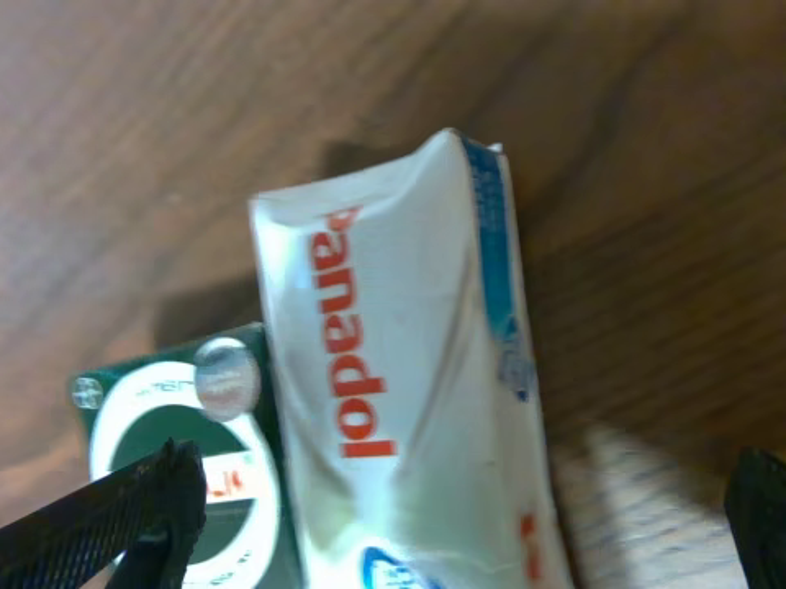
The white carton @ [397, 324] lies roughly three centimetres from the fingertips.
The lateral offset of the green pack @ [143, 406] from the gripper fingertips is seven centimetres to the left.
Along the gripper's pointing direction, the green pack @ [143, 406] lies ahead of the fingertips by three centimetres.
